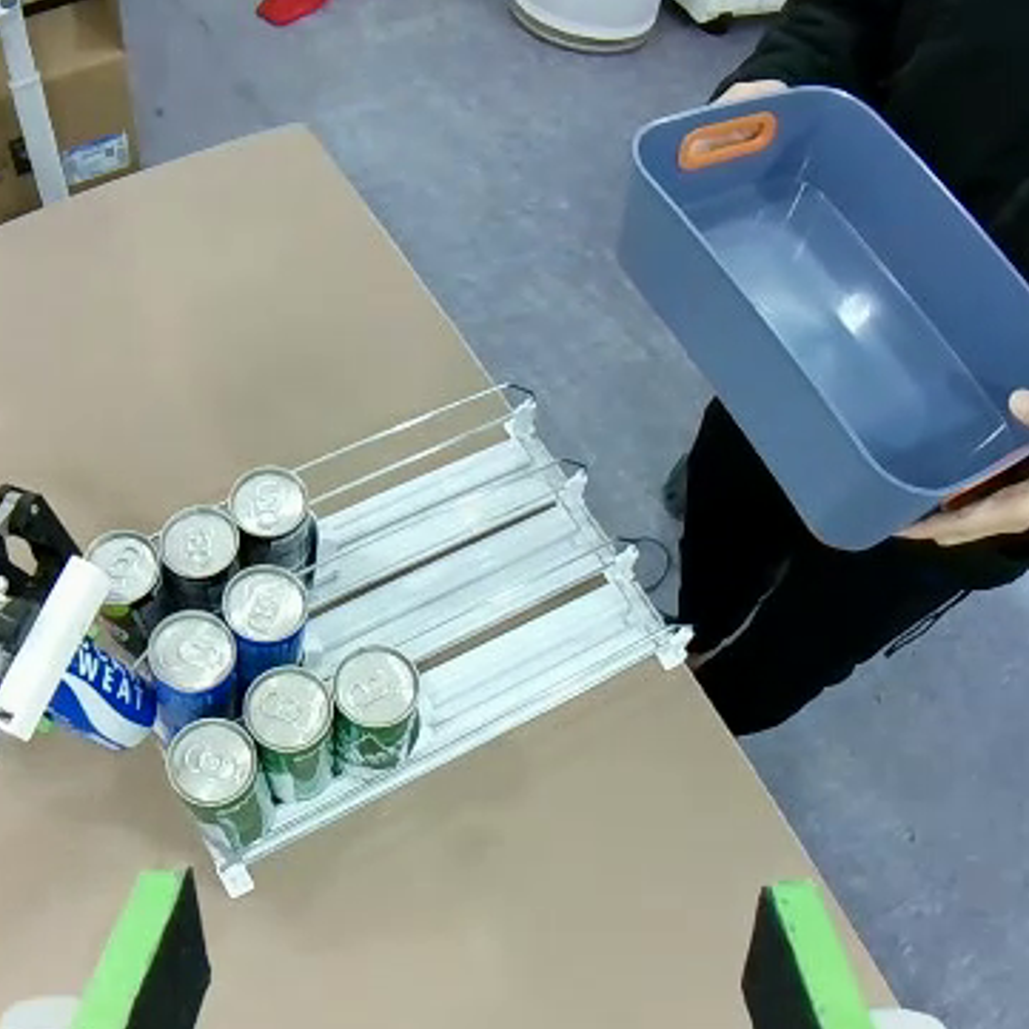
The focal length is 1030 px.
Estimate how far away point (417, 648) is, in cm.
74.9
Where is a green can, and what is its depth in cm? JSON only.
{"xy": [215, 776], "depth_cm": 56.2}
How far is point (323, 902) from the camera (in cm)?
67.5
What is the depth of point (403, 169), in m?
2.145
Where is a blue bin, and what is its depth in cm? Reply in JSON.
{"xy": [822, 277], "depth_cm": 66.3}
